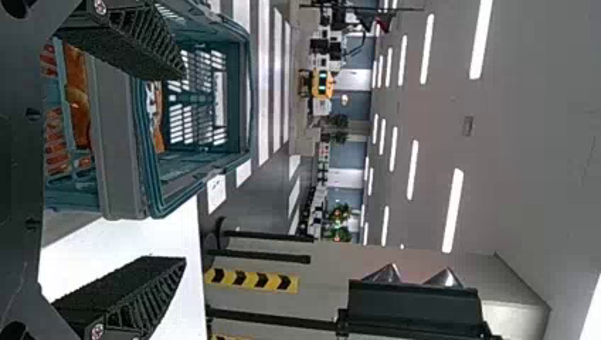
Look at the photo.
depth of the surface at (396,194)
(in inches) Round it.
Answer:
~299 in.
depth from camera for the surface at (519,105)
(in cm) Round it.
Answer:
~283 cm.
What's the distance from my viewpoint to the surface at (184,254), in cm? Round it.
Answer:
~65 cm.
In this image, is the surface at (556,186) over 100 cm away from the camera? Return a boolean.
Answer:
True
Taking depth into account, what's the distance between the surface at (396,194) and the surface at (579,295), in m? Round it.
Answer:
~5.60 m.
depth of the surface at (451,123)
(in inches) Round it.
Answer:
~176 in.
